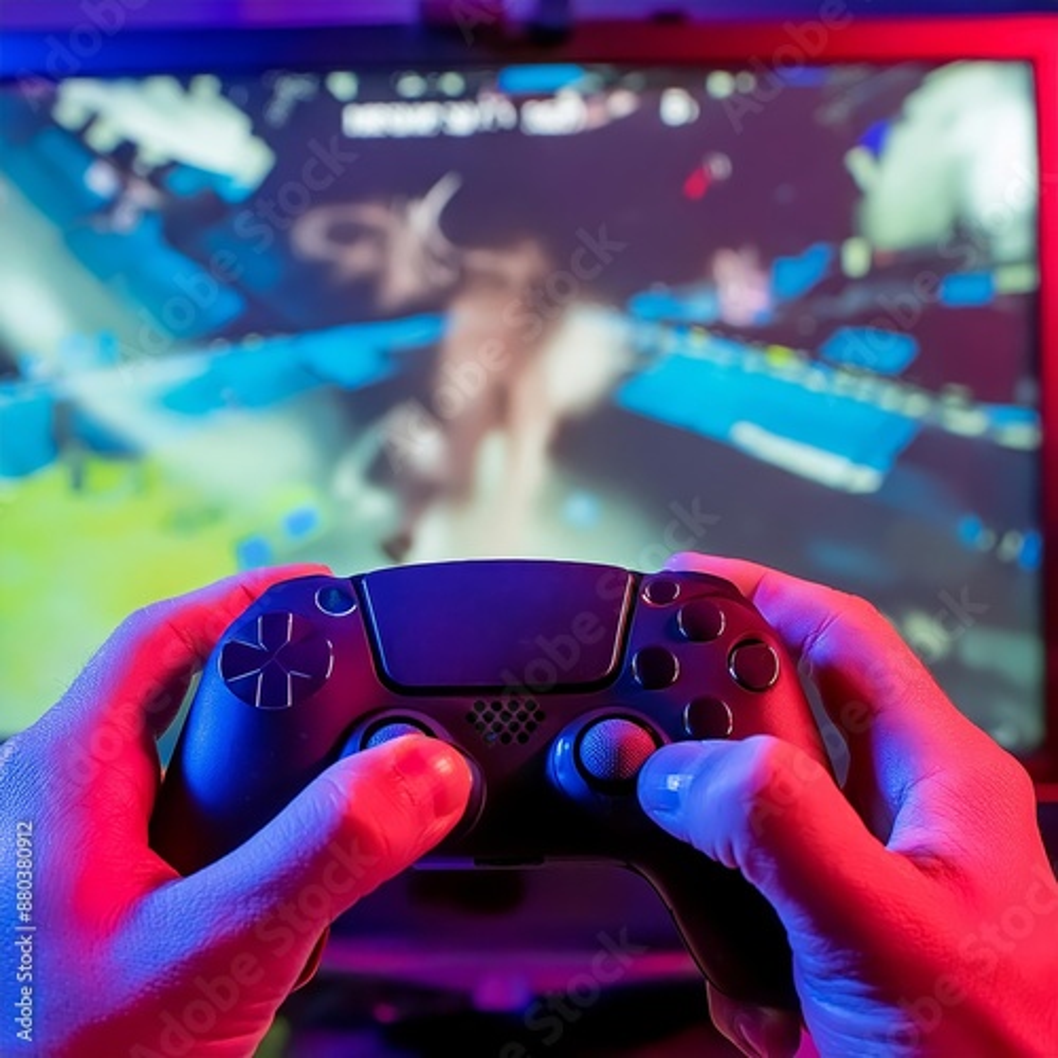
Q: So how long's the controller touchpad?
Options: 6.4 centimetres | 12.2 centimetres
A: 6.4 centimetres
Q: Measure longest side of the game controller @ (508, 714).
Options: 8.0 centimetres | 2.2 centimetres | 4.2 centimetres | 15.1 centimetres
A: 15.1 centimetres
Q: The controller touchpad @ (498, 625) and the game controller @ (508, 714): distance?
Options: 10.3 centimetres | 2.3 centimetres | 4.8 centimetres
A: 2.3 centimetres
